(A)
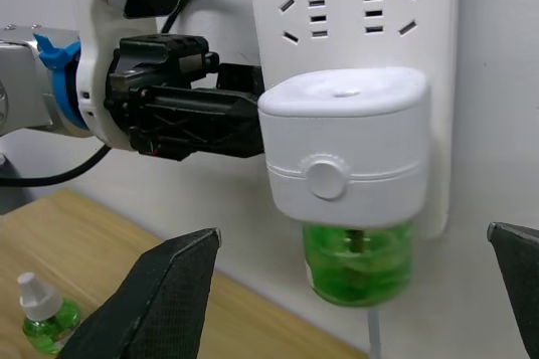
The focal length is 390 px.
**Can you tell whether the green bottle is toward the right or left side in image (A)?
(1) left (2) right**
1

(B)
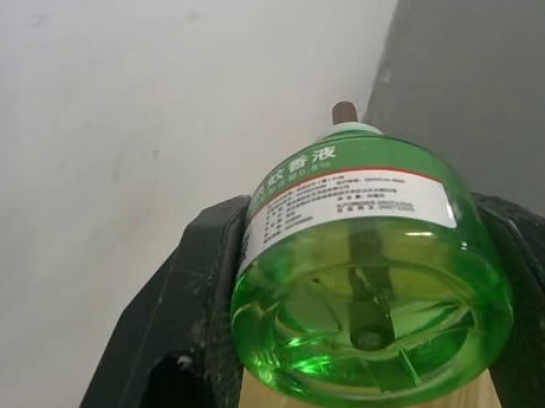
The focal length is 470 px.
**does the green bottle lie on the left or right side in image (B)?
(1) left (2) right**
2

